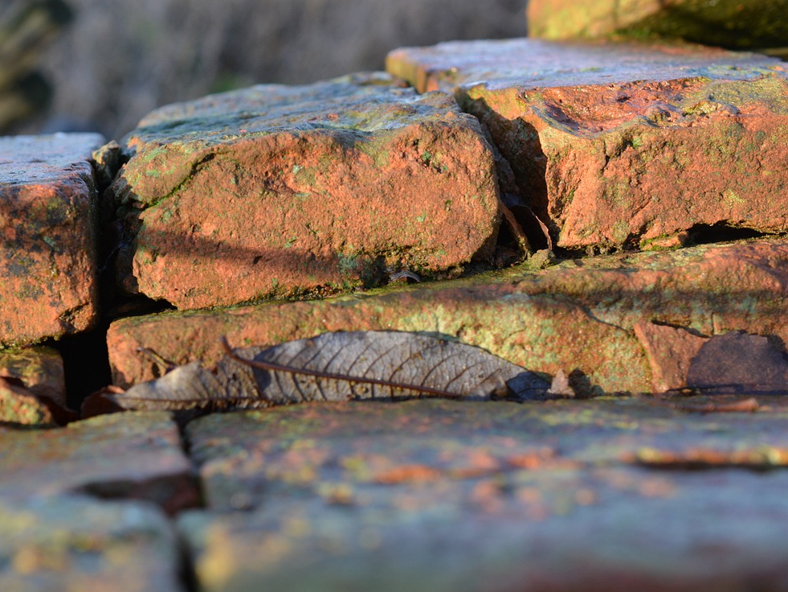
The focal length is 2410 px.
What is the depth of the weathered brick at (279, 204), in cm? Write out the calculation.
Endpoints: (115, 212), (495, 163)
Actual size ≈ 15.7 cm
Size in the image = √((495 − 115)² + (212 − 163)²) = 383 px
Depth = focal length × actual size ÷ size in the image = 2410 × 15.7 ÷ 383 = 98.8 cm
